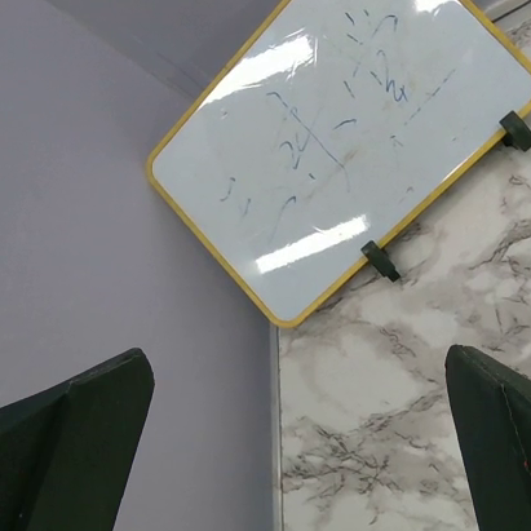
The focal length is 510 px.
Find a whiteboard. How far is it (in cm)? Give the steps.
Location: (374, 87)
Opposite edges: (255, 33), (419, 211)
Span in pixels = √((419 − 255)² + (211 − 33)²) = 242 px
Physical span ≈ 20.9 cm
Depth = focal length × physical span / span in pixels = 510 × 20.9 / 242 = 44.0 cm
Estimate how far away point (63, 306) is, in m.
0.374
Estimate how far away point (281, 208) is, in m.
0.448
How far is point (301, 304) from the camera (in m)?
0.453
